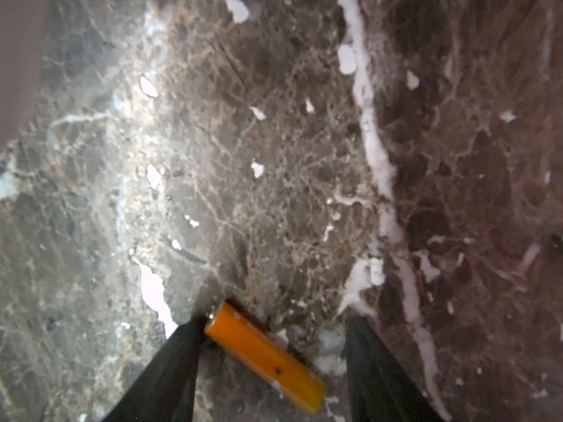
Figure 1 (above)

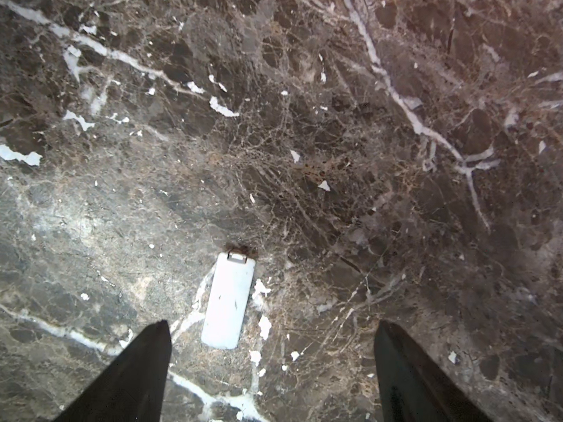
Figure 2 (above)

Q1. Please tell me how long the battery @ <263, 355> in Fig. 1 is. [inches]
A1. 1.7

